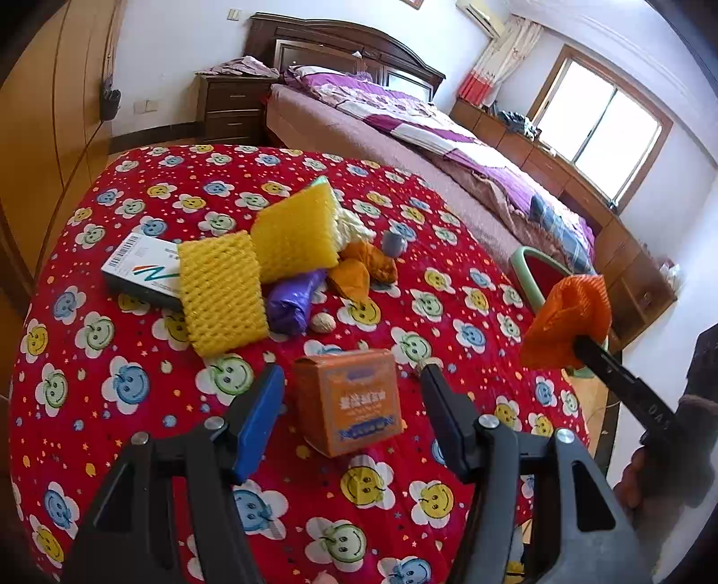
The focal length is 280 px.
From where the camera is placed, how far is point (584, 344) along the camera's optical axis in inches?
5.98

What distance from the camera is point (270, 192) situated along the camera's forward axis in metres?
0.305

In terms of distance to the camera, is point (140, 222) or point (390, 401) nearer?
point (390, 401)

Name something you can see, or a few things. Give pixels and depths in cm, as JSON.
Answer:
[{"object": "white carton", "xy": [139, 270], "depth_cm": 15.9}, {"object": "small orange box", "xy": [348, 400], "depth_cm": 12.4}, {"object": "purple wrapper", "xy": [292, 301], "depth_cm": 17.7}, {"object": "red smiley-face cloth", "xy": [135, 382], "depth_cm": 13.0}, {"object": "nut", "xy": [323, 323], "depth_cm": 20.0}]

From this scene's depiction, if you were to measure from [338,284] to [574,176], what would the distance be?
10.223 ft

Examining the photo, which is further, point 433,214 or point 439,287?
point 433,214

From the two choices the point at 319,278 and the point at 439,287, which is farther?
the point at 439,287

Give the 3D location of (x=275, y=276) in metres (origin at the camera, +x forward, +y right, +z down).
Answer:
(0.197, -0.059, -0.015)

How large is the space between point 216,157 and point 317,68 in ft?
5.088

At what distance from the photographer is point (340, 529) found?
118mm

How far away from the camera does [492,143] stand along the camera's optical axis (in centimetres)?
254.8

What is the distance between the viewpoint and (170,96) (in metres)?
1.127

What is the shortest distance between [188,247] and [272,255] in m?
0.063

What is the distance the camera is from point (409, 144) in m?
1.048

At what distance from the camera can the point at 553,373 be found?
25.5 cm

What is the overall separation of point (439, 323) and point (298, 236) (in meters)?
0.150

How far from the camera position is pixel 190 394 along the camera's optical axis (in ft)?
0.469

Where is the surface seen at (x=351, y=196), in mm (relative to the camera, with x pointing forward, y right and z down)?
(356, -6, -135)
